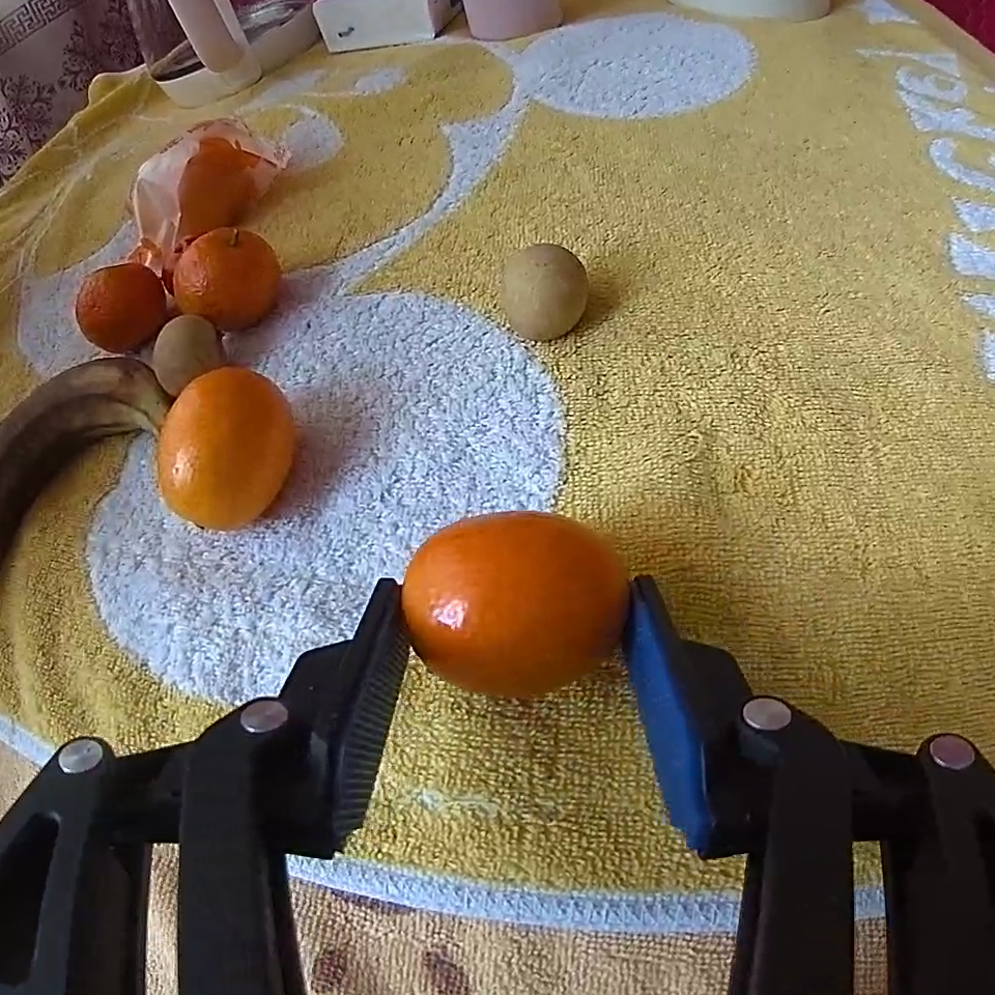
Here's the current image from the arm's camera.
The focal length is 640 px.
**Tell me if the smooth oval orange near column 517, row 600 is wider than 5 centimeters. Answer yes or no.**
no

**So how far away from us is the yellow towel near column 932, row 432 in this picture? Tell me briefly.**
It's about 14.4 centimeters away.

**Find the distance between the smooth oval orange near column 517, row 600 and the camera. Tell me briefly.**
I'd say 10.0 centimeters.

